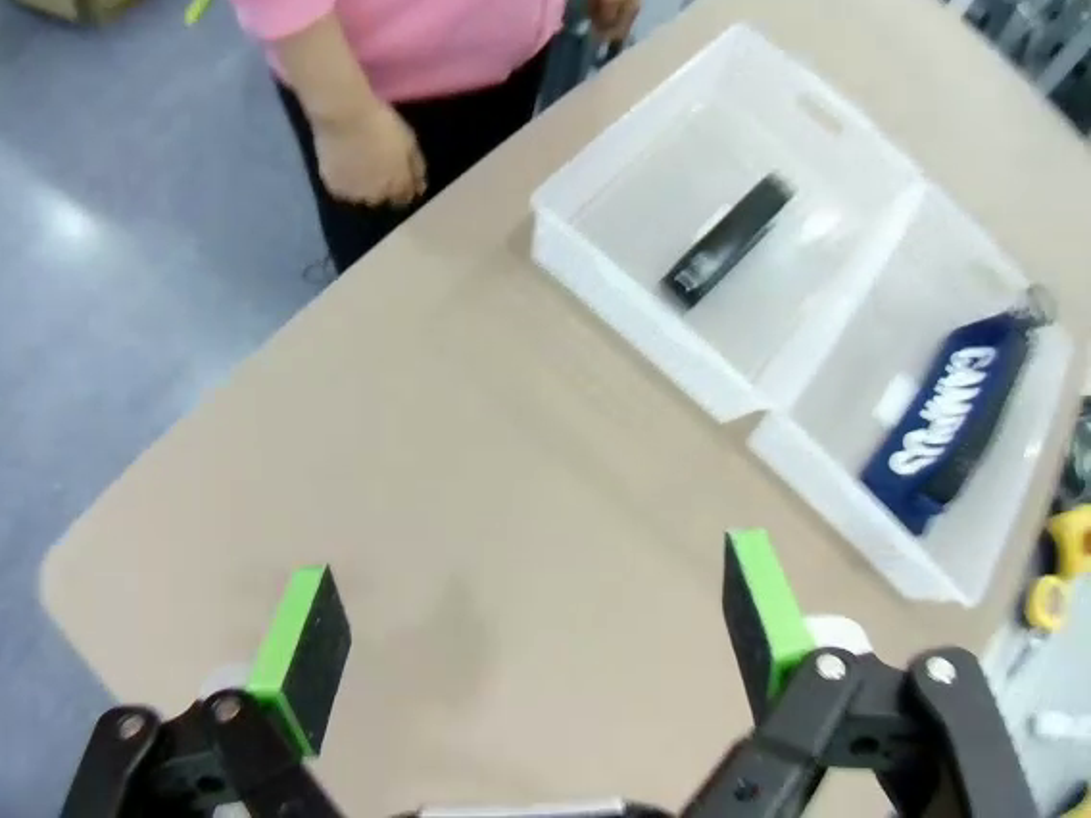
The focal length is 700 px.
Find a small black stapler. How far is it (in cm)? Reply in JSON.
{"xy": [727, 242], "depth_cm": 49.3}
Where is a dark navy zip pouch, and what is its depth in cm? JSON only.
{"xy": [942, 417], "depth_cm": 47.5}
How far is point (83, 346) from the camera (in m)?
1.389
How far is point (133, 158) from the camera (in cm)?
157.3
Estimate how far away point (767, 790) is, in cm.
6.7
